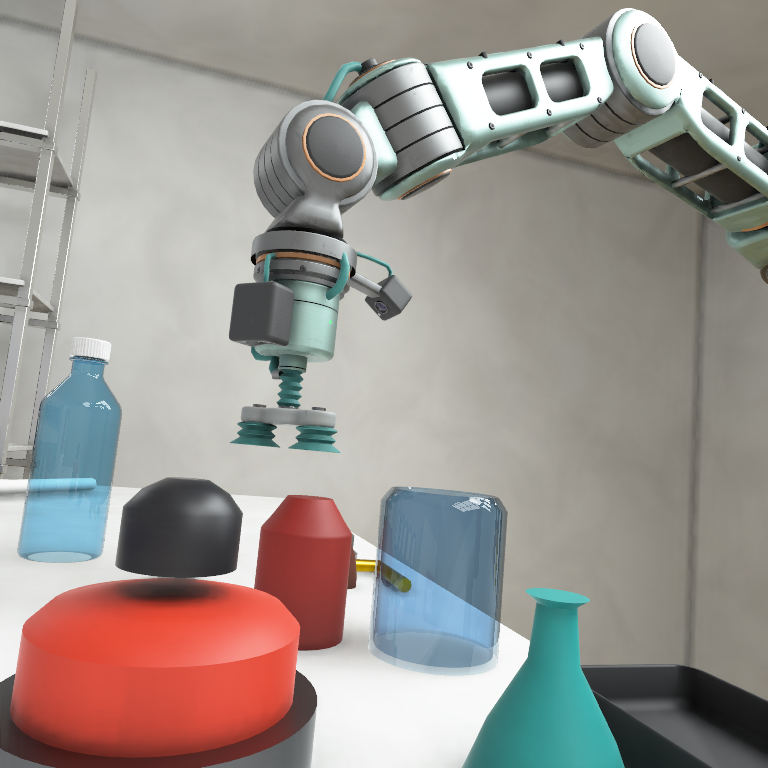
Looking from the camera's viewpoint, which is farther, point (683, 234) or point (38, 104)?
point (683, 234)

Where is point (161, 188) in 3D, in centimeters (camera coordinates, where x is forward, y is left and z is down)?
(238.2, 86.5, -76.0)

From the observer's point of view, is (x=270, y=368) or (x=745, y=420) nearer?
(x=270, y=368)

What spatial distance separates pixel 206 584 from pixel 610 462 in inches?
113.87

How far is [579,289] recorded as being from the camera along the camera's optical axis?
9.495 ft

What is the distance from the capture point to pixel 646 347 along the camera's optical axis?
2.976 meters

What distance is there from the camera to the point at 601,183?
2982 millimetres

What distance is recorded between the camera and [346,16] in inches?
82.54

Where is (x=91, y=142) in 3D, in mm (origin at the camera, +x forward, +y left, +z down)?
(2322, 1108, -915)

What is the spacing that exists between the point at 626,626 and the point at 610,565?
288 mm

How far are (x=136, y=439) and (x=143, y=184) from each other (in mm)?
979

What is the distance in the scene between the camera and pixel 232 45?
2305 mm

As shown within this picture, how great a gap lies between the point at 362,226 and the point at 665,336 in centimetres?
159.2

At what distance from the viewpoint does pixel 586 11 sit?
6.480 feet

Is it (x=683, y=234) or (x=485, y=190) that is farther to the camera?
(x=683, y=234)

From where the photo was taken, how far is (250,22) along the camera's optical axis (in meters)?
2.170

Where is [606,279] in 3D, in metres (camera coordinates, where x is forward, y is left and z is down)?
(2.943, -1.068, -0.502)

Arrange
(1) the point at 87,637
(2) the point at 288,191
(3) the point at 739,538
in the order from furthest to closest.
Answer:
1. (3) the point at 739,538
2. (2) the point at 288,191
3. (1) the point at 87,637

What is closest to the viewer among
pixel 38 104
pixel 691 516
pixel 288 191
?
pixel 288 191

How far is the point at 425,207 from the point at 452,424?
0.961 m

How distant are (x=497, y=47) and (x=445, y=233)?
0.765m

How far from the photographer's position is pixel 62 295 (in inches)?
79.88

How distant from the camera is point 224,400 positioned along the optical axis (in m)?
2.383
